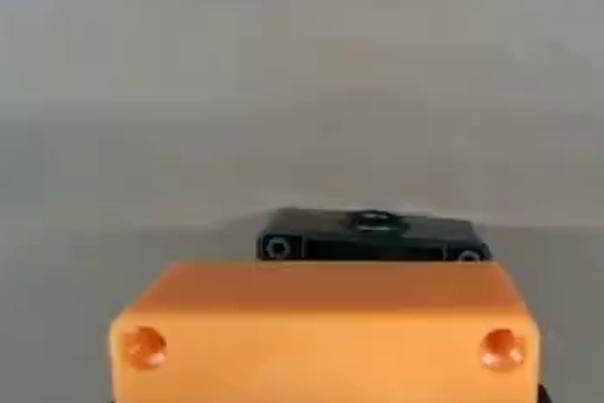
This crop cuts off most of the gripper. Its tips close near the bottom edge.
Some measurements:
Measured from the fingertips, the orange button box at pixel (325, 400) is 4.1 cm away.
